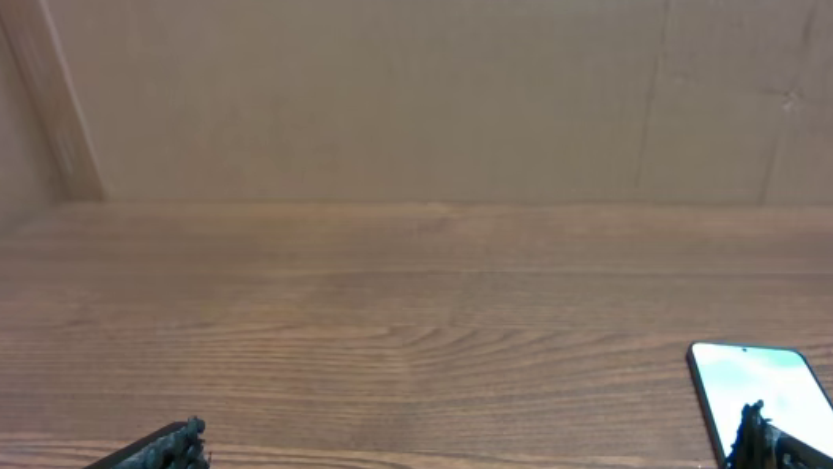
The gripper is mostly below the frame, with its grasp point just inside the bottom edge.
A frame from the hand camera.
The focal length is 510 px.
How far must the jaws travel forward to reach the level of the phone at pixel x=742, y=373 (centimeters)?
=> 20.3 cm
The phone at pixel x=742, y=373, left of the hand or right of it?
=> right
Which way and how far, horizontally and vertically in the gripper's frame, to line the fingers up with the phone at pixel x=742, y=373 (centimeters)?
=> right by 19.1 cm, down by 13.7 cm
